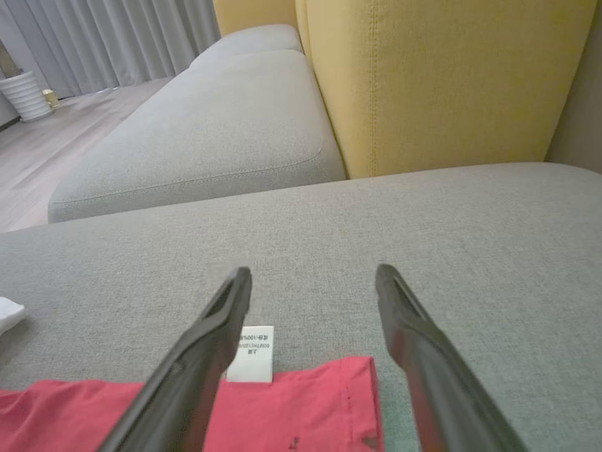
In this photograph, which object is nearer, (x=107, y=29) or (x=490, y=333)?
(x=490, y=333)

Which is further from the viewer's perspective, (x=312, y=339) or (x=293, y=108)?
(x=293, y=108)

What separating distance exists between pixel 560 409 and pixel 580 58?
1.551 ft

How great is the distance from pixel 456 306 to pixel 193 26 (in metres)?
3.825

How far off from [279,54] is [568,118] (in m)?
1.079

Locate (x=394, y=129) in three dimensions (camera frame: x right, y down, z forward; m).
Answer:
(0.133, -0.137, 0.446)

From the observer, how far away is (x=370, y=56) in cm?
40.8

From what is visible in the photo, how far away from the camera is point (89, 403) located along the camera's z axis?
17.0 centimetres

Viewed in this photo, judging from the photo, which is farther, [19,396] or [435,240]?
[435,240]

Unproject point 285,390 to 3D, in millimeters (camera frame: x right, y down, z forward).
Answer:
(-9, 92, 166)

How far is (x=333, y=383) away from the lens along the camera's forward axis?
16.0cm

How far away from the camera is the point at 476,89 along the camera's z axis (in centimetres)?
40.7

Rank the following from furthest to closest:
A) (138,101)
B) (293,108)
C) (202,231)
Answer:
(138,101)
(293,108)
(202,231)

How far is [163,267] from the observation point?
0.907 feet

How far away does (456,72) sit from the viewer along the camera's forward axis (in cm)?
39.5

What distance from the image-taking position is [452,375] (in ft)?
0.208

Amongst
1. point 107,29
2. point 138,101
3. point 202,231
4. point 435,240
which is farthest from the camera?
point 107,29

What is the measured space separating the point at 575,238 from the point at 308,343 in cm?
23.8

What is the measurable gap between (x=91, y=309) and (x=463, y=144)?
49.0 cm

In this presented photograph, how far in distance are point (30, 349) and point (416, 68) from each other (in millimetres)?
483

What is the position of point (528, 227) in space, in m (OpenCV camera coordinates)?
(0.197, 0.001, 0.261)

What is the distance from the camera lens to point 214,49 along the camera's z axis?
1761mm

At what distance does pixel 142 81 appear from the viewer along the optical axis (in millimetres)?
3459
